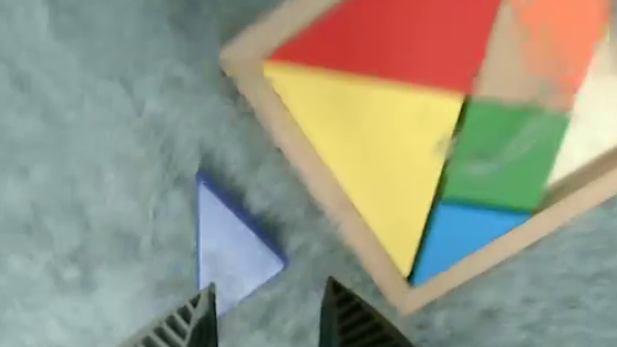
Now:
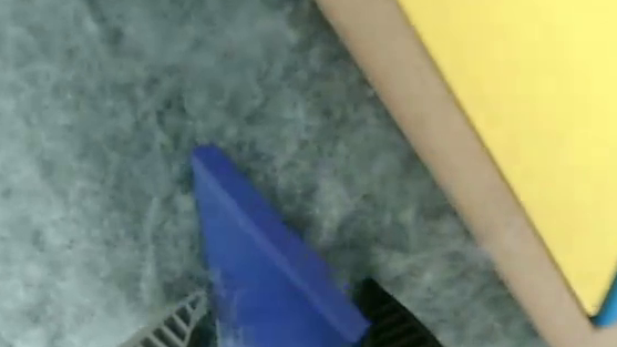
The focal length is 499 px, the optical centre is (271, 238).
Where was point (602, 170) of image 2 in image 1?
[400, 189]
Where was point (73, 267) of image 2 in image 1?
[102, 229]
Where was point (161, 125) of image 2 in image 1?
[159, 150]
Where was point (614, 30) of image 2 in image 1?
[398, 115]
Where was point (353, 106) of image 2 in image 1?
[267, 146]
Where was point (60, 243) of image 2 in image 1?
[96, 213]
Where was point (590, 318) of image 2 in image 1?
[406, 279]
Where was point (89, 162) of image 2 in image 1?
[117, 167]
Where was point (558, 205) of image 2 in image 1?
[378, 208]
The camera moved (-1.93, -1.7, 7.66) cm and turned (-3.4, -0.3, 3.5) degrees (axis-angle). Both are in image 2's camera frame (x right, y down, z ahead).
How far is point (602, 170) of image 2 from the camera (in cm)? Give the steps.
Same point in image 1: (400, 189)
Lens distortion: small
With the camera's turn undone = (400, 189) rotated by (3.4, 0.3, -3.5) degrees = (400, 151)
Parallax in x = 400 − 602 = -202 px
Pixels from centre = 400 − 271 = 129 px
Depth = (focal length × move right − pixels from centre × move ahead) / parallax = (499 × (-1.93) − 129 × 7.66) / (-202) = (-963.07 − 988.14) / (-202) = -1951.21 / (-202) = 9.7 cm
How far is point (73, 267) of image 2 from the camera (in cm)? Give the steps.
Same point in image 1: (102, 229)
Lens distortion: small
With the camera's turn undone = (102, 229) rotated by (3.4, 0.3, -3.5) degrees = (103, 210)
Parallax in y = 210 − 267 = -57 px
Pixels from centre = 210 − 238 = -28 px
Depth = (focal length × move down − pixels from centre × move ahead) / parallax = (499 × (-1.7) − (-28) × 7.66) / (-57) = (-848.3 − (-214.48)) / (-57) = -633.82 / (-57) = 11.1 cm
